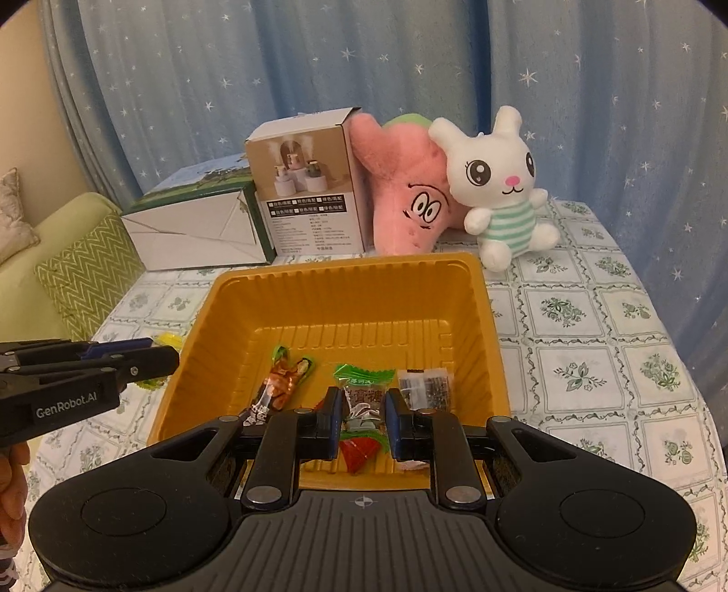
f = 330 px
[request] Farther one, the green-wrapped candy at (363, 401) or the spot at pixel (196, 304)?
[reply] The spot at pixel (196, 304)
[request] what depth is the spot at pixel (304, 176) at
Report lengths in centimeters. No need to be exact.
[reply] About 40 cm
[request] how much behind the spot at pixel (123, 364) is the spot at pixel (329, 273)
Report lengths in centimeters. No need to be exact.
[reply] About 19 cm
[request] what is distance of the spot at pixel (307, 537) to the camera
Report lengths in centimeters. No need to be exact.
[reply] About 5 cm
